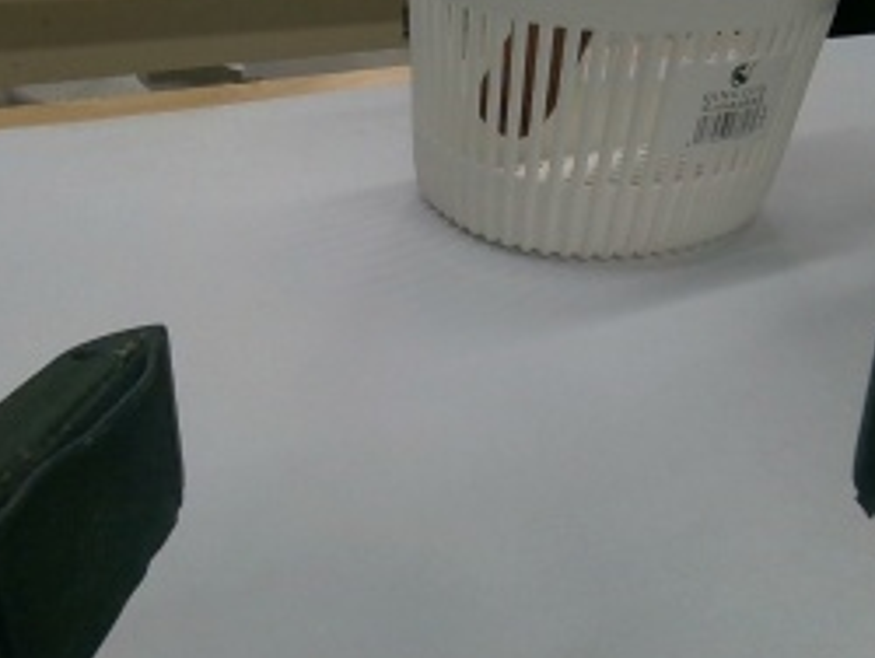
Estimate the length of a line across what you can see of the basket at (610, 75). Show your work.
Physical size ≈ 13.8 cm
Edges: (414, 65), (804, 97)
Apparent size = √((804 - 414)² + (97 - 65)²) = 391 px
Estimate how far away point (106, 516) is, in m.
0.07
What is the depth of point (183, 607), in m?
0.15
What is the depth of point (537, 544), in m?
0.17
